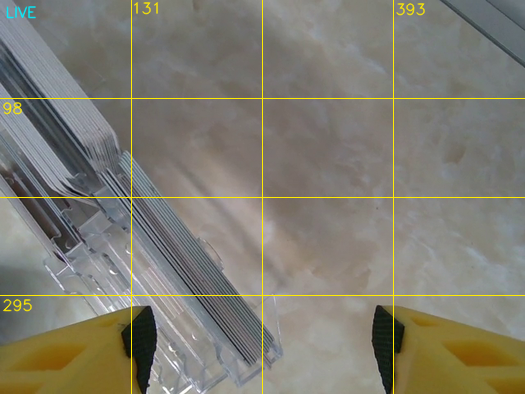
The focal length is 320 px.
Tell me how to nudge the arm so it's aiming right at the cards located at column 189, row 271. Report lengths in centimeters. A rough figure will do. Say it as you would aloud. Left: three centimetres and up: zero centimetres
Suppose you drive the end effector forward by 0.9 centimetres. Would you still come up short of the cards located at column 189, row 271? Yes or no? Yes
